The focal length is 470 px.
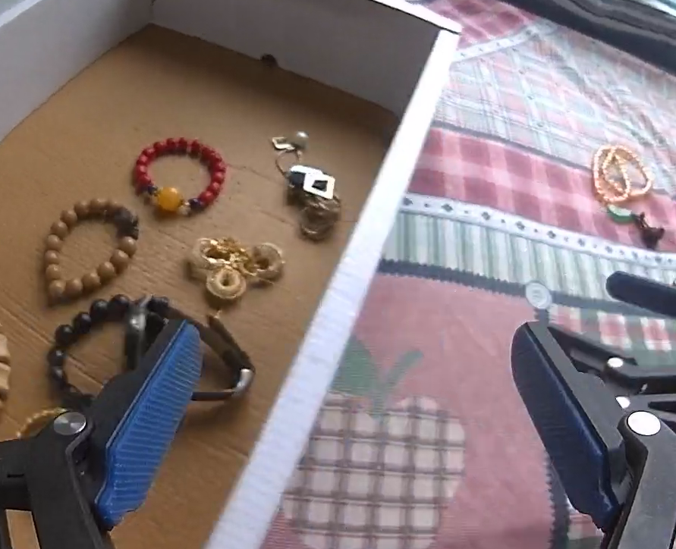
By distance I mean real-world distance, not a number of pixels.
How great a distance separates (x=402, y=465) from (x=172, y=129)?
0.290 meters

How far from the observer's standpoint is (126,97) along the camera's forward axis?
1.133 feet

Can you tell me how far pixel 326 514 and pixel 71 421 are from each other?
0.601ft

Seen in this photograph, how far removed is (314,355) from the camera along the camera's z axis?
0.171 meters

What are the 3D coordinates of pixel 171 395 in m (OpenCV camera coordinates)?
(-0.038, 0.029, 0.101)

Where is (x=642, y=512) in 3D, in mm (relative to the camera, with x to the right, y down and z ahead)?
(46, 39, 54)

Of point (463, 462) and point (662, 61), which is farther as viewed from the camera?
point (662, 61)

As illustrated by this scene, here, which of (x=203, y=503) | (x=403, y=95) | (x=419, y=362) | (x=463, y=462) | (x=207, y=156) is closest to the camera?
(x=203, y=503)

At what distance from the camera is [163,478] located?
21.7 cm

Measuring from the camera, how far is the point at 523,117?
1.482ft

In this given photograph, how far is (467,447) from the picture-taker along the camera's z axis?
0.261 metres

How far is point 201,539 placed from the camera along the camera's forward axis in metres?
0.206

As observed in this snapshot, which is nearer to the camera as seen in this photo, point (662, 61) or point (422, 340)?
point (422, 340)

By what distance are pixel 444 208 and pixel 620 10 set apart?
56.2cm

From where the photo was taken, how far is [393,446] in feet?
0.831

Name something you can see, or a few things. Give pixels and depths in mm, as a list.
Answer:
- white box [373, 232]: 206 mm

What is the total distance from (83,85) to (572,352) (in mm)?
410

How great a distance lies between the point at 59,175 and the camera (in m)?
0.293
